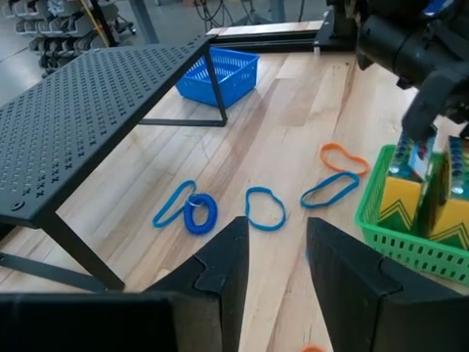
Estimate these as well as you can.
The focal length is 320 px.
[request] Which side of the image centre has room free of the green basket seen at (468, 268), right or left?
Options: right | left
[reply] left
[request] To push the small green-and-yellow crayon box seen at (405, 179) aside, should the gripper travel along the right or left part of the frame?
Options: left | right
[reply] right
